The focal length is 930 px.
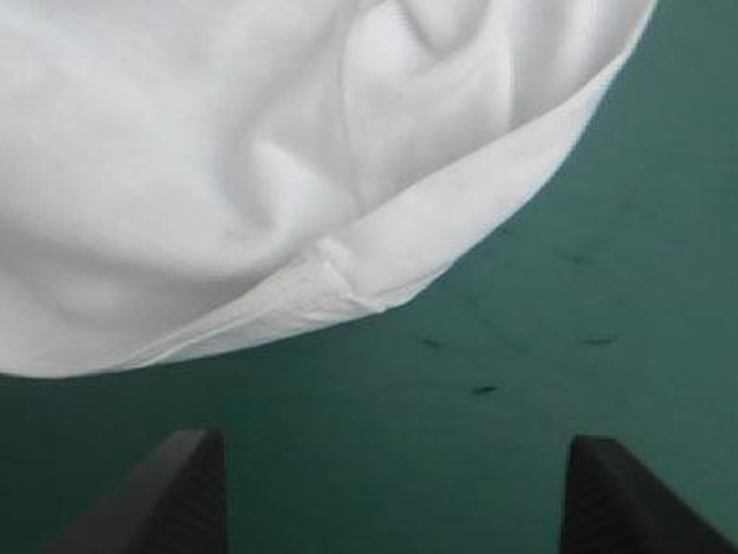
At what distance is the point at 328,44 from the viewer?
0.703 feet

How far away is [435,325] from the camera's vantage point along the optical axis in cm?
23.4

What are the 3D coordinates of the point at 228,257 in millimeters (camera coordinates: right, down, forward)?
(-32, -5, 212)

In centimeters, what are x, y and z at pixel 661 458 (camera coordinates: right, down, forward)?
(7.7, 4.8, 24.7)

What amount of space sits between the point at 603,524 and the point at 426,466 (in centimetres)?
14.0

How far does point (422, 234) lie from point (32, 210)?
0.284ft

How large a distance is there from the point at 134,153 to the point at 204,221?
22 mm

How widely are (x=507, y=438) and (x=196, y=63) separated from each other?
121 millimetres

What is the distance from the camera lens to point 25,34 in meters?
0.203

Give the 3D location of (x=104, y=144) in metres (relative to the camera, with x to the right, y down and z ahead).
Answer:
(-0.059, -0.030, 0.209)

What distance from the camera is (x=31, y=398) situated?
22.9 cm

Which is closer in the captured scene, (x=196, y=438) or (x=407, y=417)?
(x=196, y=438)

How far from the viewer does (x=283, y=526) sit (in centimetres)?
24.1

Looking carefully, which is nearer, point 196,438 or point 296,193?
point 196,438

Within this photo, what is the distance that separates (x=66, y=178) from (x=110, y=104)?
1.9 cm

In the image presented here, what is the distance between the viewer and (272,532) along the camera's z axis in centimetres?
24.1

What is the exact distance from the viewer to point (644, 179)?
9.14 inches

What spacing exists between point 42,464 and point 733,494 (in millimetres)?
179

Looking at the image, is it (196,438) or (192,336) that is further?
(192,336)

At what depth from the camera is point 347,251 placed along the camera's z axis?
0.209 metres

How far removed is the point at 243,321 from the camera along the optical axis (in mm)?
211
